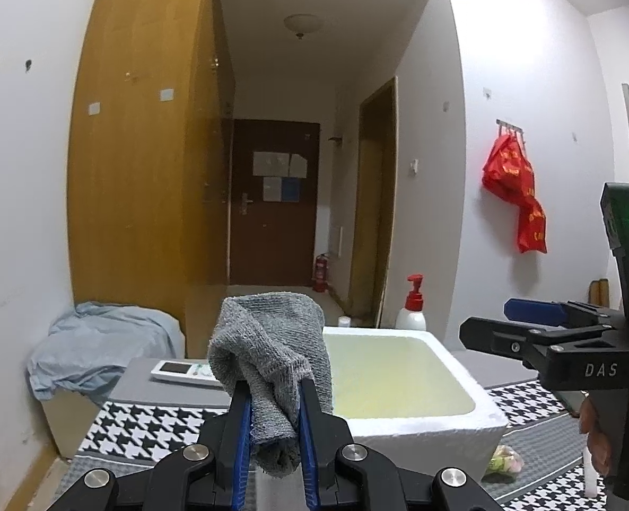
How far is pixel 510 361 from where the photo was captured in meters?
0.635

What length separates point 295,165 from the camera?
390.5 centimetres

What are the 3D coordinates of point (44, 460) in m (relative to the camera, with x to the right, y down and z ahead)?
(-1.097, 0.807, 0.788)

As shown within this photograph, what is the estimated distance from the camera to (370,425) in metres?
0.177

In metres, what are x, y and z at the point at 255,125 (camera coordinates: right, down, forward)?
(-0.674, -1.609, 3.747)

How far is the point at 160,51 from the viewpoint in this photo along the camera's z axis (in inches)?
46.73

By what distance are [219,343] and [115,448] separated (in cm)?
34.5

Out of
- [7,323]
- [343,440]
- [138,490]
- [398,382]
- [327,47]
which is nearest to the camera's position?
[138,490]

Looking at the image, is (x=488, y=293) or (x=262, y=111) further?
(x=262, y=111)

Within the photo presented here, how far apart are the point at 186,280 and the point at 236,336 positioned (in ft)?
4.909

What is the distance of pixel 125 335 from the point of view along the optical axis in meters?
1.103

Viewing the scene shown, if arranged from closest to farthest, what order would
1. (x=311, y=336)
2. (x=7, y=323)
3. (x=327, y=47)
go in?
(x=311, y=336) → (x=7, y=323) → (x=327, y=47)

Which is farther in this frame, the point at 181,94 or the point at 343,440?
the point at 181,94

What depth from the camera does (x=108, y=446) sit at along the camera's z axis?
0.963 feet

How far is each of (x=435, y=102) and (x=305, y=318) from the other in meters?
1.904

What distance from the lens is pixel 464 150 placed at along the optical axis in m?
1.430

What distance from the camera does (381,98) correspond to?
2419 millimetres

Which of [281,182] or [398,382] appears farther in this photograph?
[281,182]

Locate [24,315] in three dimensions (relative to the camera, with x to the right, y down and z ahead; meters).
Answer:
(-1.093, 0.181, 0.860)

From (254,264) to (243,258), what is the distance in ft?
0.524

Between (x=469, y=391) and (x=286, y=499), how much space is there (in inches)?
6.25

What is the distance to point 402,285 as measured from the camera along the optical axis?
2069 mm

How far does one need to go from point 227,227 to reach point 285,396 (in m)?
3.890
